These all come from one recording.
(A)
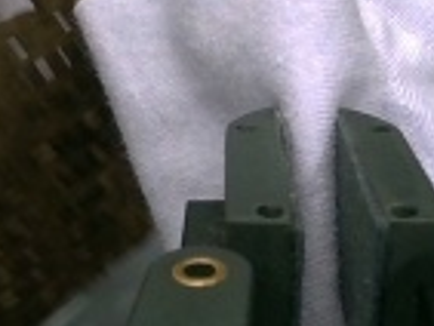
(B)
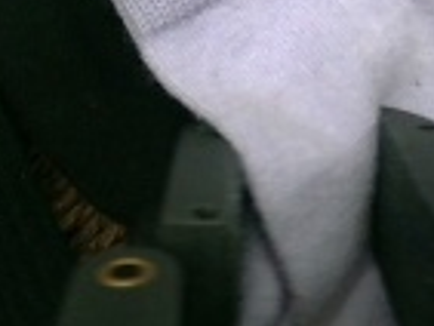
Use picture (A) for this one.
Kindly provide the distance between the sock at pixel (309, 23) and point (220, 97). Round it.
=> 2 centimeters.
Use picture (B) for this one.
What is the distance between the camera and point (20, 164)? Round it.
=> 11 centimeters.
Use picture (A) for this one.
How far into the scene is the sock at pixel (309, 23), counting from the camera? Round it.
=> 10 centimeters.
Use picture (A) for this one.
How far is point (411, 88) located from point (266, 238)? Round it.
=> 7 centimeters.
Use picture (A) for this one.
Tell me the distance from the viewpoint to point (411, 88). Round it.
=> 13 centimeters.
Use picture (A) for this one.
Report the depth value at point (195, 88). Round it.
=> 12 centimeters.
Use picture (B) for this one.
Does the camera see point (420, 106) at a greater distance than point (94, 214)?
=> No.
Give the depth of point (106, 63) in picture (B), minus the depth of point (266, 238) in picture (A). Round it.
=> 3 centimeters.
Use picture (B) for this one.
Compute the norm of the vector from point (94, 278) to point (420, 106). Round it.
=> 5 centimeters.
